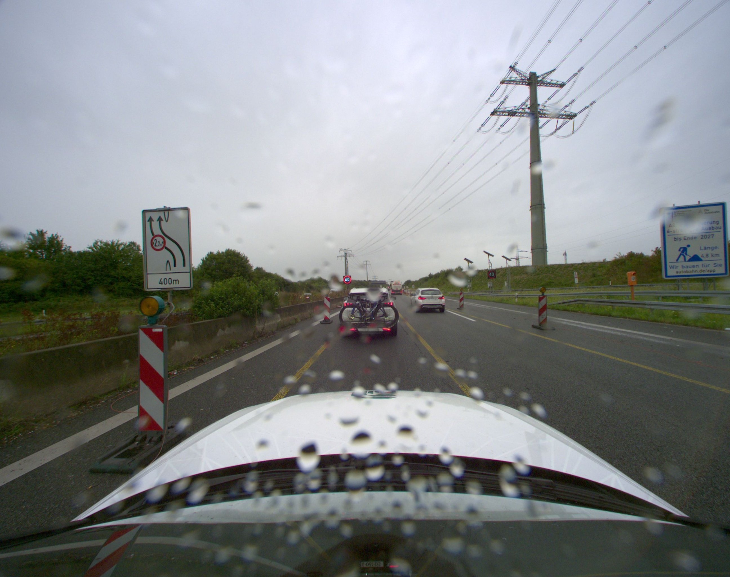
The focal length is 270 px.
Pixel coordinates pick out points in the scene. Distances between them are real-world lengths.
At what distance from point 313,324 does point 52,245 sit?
204ft

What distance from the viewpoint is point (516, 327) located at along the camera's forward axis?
9941 millimetres

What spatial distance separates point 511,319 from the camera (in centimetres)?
1265

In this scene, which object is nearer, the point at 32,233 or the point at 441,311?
the point at 441,311

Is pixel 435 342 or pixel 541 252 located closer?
pixel 435 342

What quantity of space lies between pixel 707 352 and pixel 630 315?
793cm

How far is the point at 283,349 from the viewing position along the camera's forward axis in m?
6.94

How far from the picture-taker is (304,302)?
54.2 ft

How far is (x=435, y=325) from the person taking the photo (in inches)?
437

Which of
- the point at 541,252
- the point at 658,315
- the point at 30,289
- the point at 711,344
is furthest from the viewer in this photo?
the point at 541,252

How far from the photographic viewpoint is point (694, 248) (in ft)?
51.8

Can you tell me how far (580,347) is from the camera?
6.62 m

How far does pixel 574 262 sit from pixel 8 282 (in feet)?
311

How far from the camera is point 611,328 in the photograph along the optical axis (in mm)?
9438

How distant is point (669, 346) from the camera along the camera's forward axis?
6707 mm

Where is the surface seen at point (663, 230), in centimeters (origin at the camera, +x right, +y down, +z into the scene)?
(1737, -332, 1614)

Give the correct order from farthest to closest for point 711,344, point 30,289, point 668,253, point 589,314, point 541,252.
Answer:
1. point 541,252
2. point 30,289
3. point 668,253
4. point 589,314
5. point 711,344

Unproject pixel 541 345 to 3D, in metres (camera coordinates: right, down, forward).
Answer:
(4.33, 1.47, 6.91)

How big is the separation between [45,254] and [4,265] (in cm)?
1025

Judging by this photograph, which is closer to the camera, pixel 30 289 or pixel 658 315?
pixel 658 315

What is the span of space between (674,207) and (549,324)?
14.4 meters

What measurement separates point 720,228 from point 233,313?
25.3 m

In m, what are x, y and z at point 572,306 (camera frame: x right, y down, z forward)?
(12.30, 1.15, 16.60)
